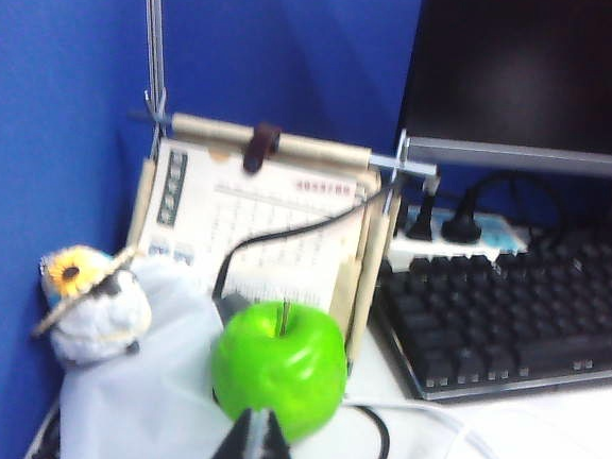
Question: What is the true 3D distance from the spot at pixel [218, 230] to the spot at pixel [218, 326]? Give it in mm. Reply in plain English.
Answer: Going straight from the spot at pixel [218, 230] to the spot at pixel [218, 326] covers 90 millimetres.

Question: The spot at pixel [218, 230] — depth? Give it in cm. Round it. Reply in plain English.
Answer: The spot at pixel [218, 230] sits 37 centimetres from the camera.

